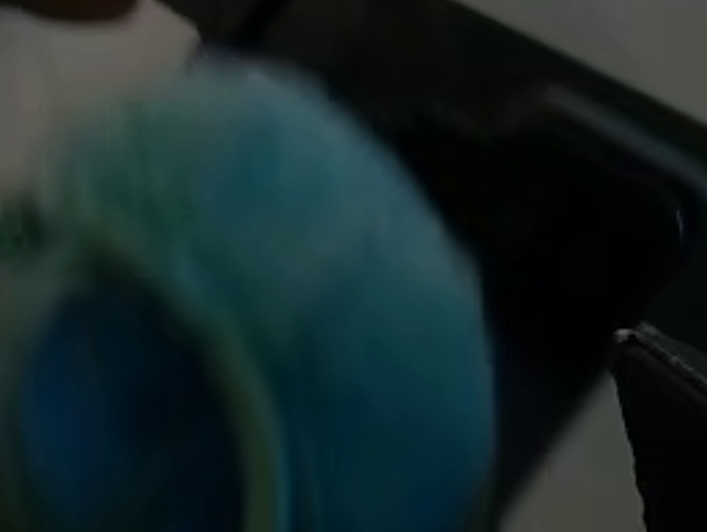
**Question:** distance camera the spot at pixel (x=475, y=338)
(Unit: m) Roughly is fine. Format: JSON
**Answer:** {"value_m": 0.10}

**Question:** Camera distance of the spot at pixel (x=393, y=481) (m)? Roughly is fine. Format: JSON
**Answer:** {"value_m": 0.09}

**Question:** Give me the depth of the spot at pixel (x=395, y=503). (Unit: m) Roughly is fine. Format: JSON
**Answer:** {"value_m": 0.09}

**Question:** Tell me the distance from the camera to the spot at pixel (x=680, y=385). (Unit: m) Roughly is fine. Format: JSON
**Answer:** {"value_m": 0.10}

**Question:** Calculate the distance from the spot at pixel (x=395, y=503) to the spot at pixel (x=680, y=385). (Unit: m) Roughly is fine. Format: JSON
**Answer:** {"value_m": 0.03}

